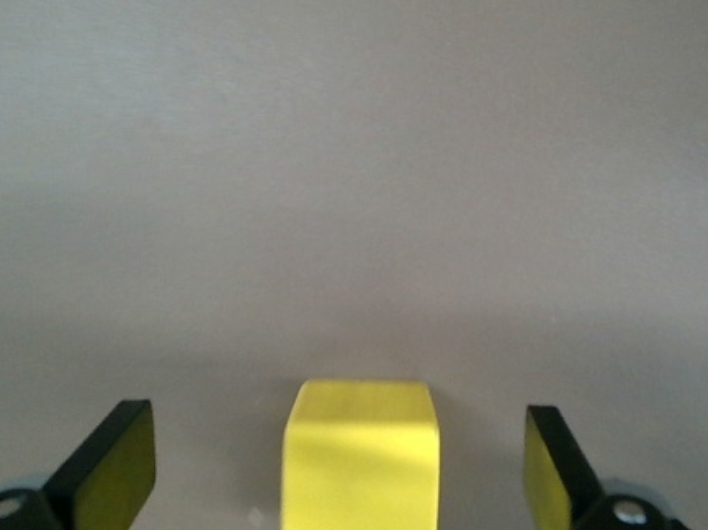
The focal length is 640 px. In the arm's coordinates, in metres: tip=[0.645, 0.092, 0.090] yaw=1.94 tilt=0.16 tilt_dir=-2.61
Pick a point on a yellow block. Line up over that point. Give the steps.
Yellow block: pixel (358, 476)
Spot straight below the gripper: (363, 351)
Offset right in the picture ≈ 0.001 m
Offset up in the picture ≈ -0.027 m
Picture right, in the arm's axes = (cos(yaw), sin(yaw)) = (cos(1.94), sin(1.94)) = (-0.361, 0.933)
Picture up, in the arm's axes = (-sin(yaw), cos(yaw)) = (-0.933, -0.361)
Move = offset right × picture right + offset up × picture up = 0.001 × (-0.361, 0.933) + (-0.027) × (-0.933, -0.361) = (0.025, 0.011) m
Target = tip + move = (0.645, 0.092) + (0.025, 0.011) = (0.670, 0.103) m
Distance to move = √(0.025² + 0.011²) = 0.027 m
Lined up before the move (within 0.02 m)? 0.027 ≥ 0.02, so no
